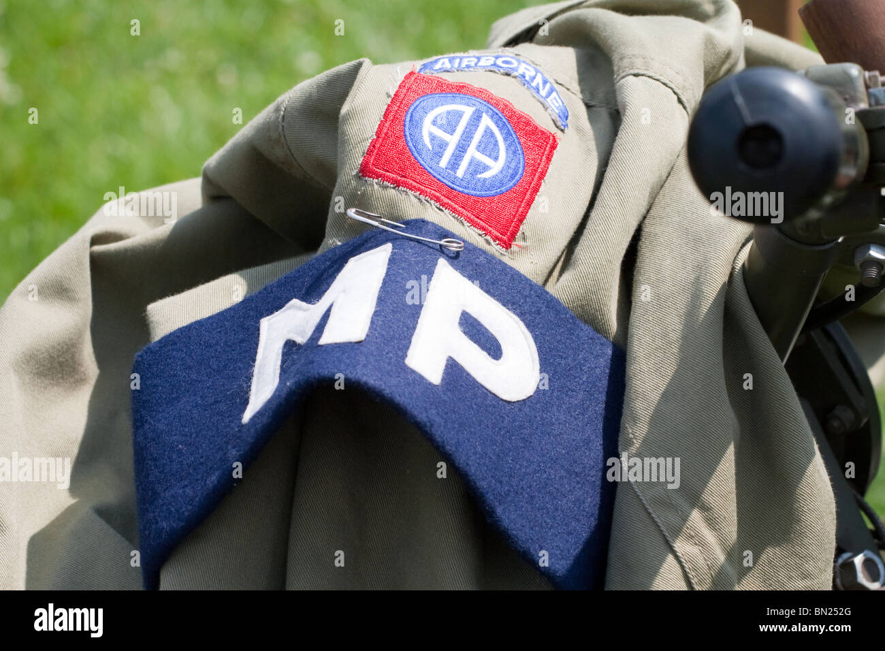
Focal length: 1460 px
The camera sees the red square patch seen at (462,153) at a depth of 50.7 centimetres.
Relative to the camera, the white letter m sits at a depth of 47.4 centimetres.
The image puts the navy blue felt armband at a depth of 45.0 centimetres.
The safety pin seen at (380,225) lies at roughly 49.5 centimetres from the camera.
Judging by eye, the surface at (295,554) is 46.9 centimetres from the camera.
